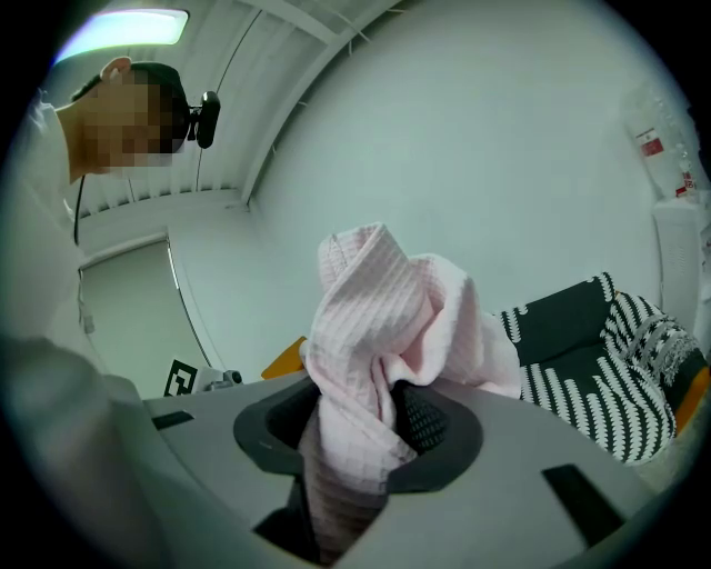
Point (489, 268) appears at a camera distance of 73.5 cm.
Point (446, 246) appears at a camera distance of 83.8 cm.
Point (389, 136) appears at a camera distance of 81.3 cm.
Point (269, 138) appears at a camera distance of 114.7 cm.
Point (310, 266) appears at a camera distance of 146.3 cm.
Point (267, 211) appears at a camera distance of 164.4 cm.
